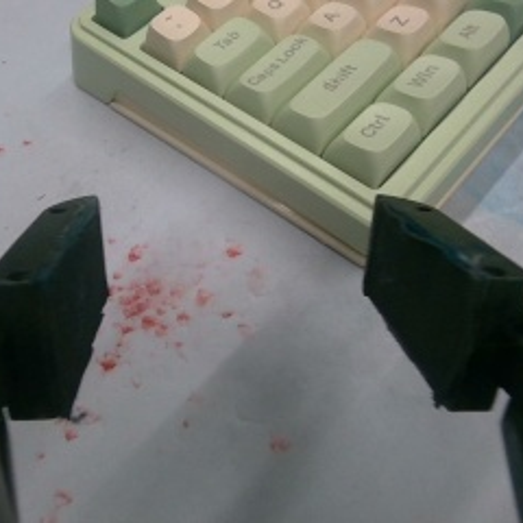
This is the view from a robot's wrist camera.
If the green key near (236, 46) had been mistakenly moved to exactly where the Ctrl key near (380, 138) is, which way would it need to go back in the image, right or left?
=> Left.
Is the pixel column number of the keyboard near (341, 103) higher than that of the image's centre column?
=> Yes.
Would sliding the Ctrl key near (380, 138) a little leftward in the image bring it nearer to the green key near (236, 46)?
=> Yes.
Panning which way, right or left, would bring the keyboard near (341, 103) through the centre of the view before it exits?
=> Right.
